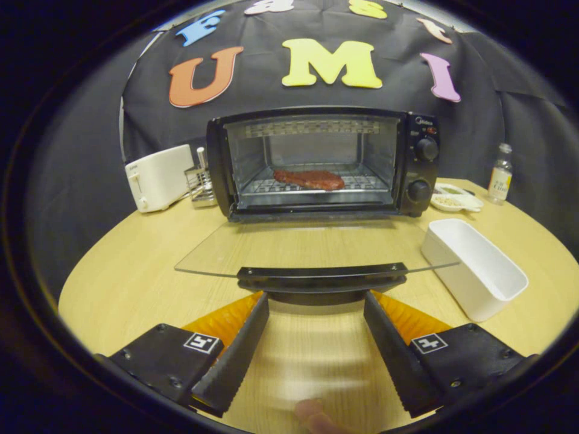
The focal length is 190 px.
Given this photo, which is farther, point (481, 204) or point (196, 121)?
point (196, 121)

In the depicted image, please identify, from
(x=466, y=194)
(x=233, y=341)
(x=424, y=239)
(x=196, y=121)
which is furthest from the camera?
(x=196, y=121)

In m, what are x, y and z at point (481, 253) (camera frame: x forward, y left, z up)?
(0.142, -0.230, -0.051)

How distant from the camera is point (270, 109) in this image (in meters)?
0.23

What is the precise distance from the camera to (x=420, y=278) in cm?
17.0

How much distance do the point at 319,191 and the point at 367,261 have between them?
142 mm

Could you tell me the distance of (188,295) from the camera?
183mm

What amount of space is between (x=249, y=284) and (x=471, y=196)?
0.52m

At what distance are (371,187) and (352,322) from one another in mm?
241

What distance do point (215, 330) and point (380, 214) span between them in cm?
27.4

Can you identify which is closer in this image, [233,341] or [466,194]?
[233,341]

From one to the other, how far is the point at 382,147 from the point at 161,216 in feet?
1.73

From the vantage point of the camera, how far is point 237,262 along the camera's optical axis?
235mm

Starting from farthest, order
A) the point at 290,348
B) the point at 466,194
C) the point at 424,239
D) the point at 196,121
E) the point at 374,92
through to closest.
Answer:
the point at 196,121, the point at 374,92, the point at 466,194, the point at 424,239, the point at 290,348

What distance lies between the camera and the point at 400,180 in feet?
0.84

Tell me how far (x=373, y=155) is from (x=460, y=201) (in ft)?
0.80

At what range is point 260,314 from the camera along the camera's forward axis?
0.391 feet

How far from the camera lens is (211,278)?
0.21 metres

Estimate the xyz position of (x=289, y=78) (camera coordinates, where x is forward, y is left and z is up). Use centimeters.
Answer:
(49.6, 2.8, 54.6)

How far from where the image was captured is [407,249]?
8.66 inches

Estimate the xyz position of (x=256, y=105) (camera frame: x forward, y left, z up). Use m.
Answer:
(0.549, 0.128, 0.430)

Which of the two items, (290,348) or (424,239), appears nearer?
(290,348)

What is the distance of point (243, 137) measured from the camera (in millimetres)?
302
